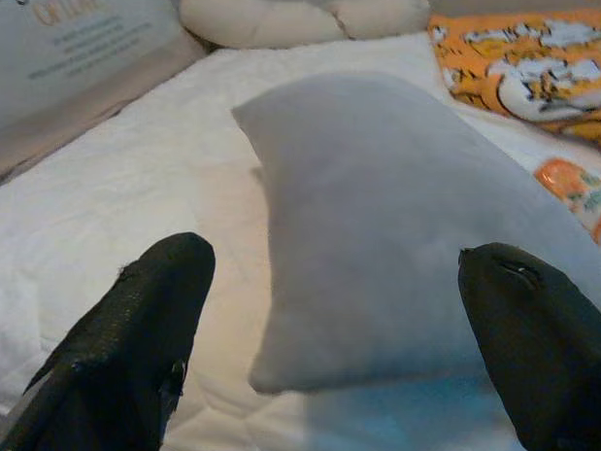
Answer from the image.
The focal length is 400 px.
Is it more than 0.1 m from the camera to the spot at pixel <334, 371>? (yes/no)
Yes.

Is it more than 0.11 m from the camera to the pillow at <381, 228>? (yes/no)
Yes.

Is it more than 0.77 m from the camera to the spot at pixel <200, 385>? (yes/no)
No.

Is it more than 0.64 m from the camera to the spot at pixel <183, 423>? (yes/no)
No.

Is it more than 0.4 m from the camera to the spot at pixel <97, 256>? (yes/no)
Yes.

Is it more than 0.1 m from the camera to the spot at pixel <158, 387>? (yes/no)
No.

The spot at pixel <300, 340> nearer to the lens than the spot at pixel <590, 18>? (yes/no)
Yes.

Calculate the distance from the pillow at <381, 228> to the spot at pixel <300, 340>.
0.084 m.

